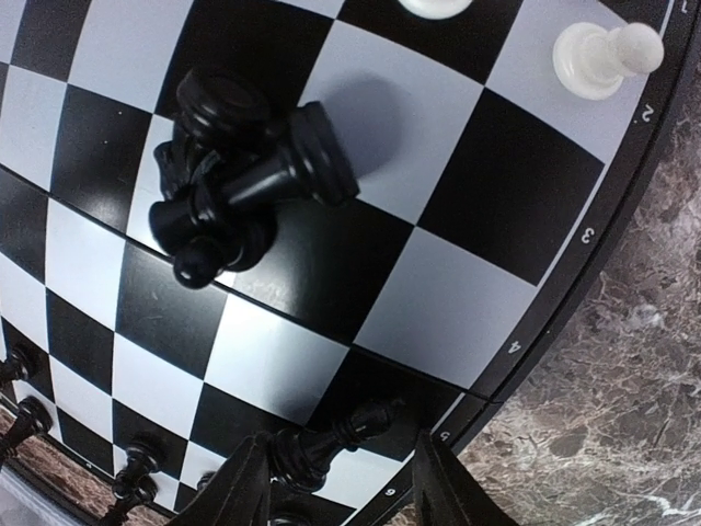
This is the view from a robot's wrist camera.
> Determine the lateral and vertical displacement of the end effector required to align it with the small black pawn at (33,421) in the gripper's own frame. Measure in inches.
5.4 inches to the left; 1.1 inches down
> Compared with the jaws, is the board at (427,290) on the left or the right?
right
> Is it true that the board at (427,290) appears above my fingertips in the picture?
yes
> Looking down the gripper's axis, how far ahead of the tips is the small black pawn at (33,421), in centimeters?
~1.4 centimeters
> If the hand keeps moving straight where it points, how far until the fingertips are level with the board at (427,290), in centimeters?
~0.8 centimeters
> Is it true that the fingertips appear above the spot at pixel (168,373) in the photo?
no
